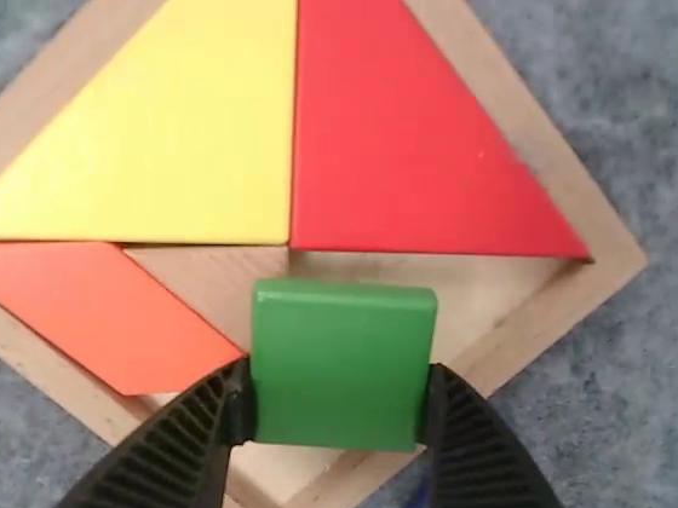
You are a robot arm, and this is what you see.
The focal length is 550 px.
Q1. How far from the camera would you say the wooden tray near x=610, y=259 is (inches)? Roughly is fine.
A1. 5

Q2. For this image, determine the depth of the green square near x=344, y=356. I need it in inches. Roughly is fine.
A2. 4

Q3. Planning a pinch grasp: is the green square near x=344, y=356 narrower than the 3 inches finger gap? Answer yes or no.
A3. Yes

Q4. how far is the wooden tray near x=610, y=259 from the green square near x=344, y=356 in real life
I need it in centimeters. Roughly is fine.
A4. 7

